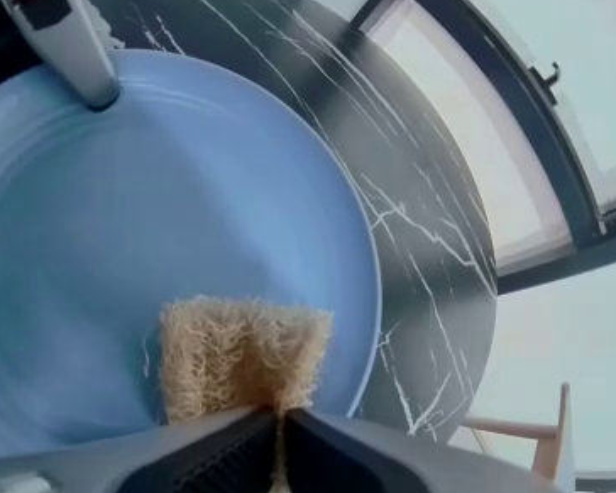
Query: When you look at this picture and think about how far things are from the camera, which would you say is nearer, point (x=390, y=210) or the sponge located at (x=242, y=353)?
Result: The sponge located at (x=242, y=353) is in front.
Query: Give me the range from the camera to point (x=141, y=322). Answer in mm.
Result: 99 mm from the camera.
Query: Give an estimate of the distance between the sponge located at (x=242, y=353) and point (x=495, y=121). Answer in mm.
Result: Around 877 mm, point to point.
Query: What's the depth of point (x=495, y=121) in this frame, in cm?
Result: That's 62.8 cm.
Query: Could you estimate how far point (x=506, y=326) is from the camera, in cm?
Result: I'd estimate 87.6 cm.
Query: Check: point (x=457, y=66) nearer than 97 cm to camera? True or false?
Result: True.
